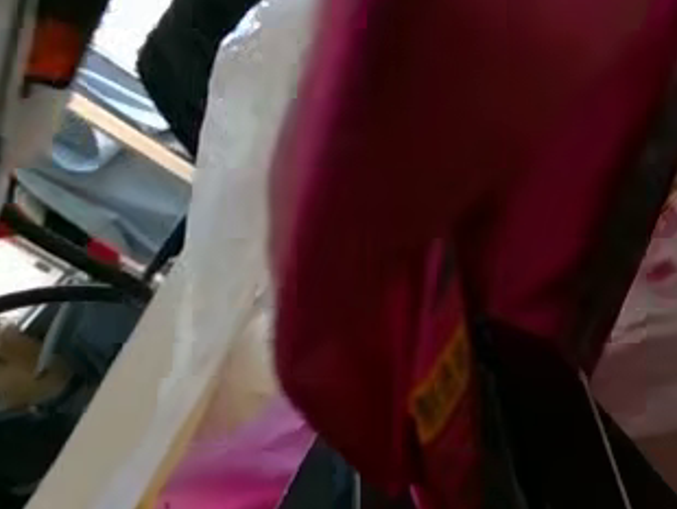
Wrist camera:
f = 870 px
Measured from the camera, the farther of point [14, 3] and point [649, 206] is point [14, 3].
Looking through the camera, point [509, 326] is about 8.4 centimeters away.
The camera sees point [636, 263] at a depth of 8.8 centimeters.
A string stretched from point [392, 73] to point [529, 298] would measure 3.2 centimeters.
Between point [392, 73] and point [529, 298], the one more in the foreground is point [392, 73].
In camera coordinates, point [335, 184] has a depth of 6.4 centimeters.
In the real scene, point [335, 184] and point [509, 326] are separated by 2.9 centimeters, point to point.
